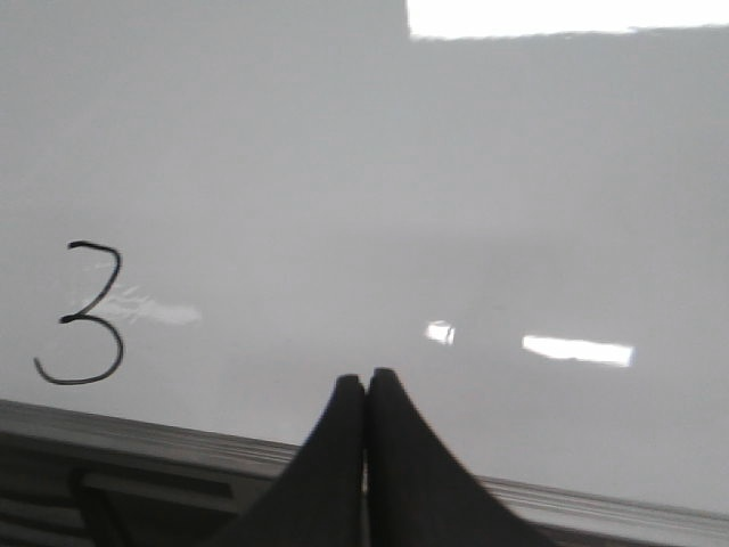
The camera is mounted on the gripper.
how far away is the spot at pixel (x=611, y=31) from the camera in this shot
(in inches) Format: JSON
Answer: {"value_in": 11.0}
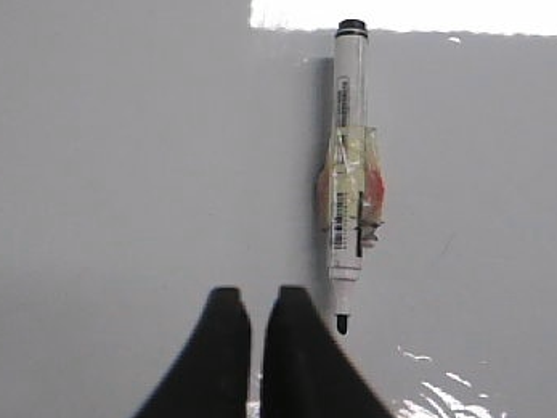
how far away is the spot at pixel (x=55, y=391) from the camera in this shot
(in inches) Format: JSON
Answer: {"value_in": 13.2}
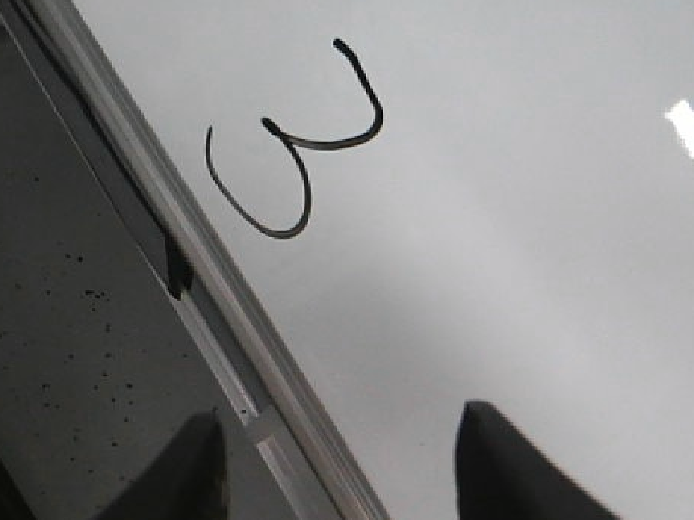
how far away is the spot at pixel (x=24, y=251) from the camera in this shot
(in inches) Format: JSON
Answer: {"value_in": 45.2}
